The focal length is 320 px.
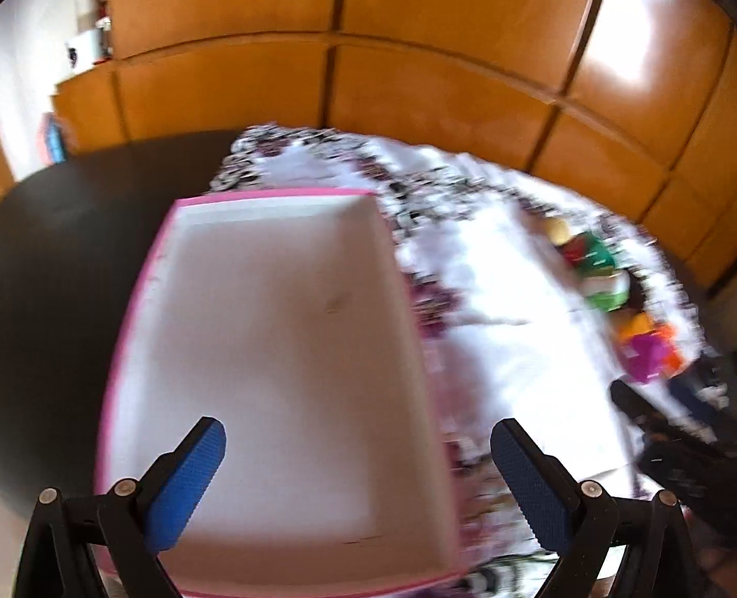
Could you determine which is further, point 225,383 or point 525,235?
point 525,235

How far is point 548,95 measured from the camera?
39.9 cm

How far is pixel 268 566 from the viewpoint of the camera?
11.8 centimetres

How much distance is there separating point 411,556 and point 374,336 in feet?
0.483

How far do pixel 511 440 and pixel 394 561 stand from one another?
111mm

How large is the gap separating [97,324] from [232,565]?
212 mm

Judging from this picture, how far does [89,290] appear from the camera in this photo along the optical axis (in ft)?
0.692

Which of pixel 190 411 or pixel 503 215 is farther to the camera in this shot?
pixel 503 215

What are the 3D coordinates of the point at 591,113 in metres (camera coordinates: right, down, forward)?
(0.413, -0.355, 0.406)

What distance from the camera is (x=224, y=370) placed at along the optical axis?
18.7 cm

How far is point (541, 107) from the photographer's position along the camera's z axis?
16.58 inches

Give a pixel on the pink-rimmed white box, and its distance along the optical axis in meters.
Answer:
(276, 356), 0.199 meters

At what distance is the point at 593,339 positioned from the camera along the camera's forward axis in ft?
0.879

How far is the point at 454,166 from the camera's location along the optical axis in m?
0.427

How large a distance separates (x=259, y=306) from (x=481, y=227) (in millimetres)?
250

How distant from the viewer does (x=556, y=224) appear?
1.149 ft

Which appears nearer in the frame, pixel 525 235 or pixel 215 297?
pixel 215 297

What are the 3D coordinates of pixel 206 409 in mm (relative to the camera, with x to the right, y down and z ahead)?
(-100, 67, 168)

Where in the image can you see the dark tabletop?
(43, 276)
